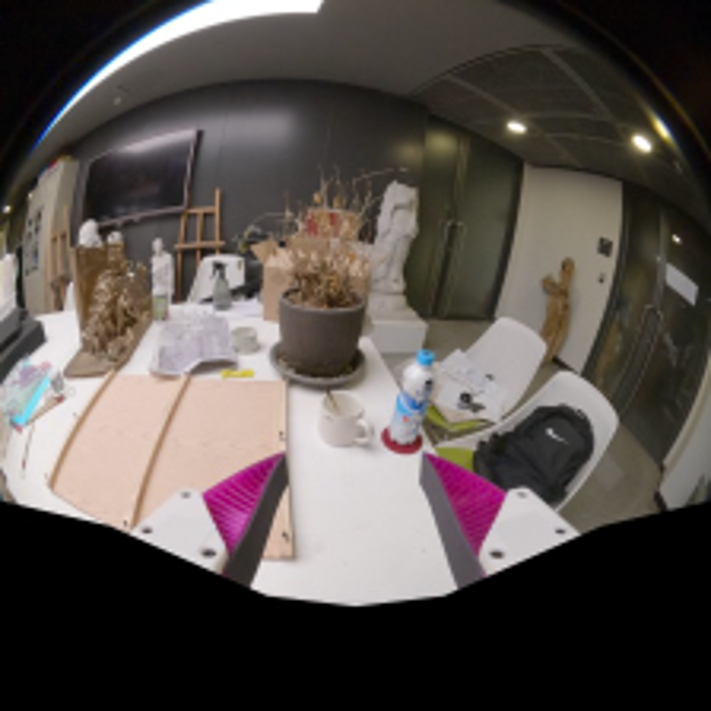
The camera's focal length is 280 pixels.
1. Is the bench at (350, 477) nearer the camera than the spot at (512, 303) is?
Yep
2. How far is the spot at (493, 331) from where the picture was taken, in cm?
I'd estimate 136.4 cm.
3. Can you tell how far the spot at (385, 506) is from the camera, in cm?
About 42.5 cm.
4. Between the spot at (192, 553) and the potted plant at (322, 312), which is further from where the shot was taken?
The potted plant at (322, 312) is more distant.
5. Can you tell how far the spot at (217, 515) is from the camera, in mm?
I'd say 82 mm.
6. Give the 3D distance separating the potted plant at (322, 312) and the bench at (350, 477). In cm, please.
Roughly 35.7 cm in a straight line.
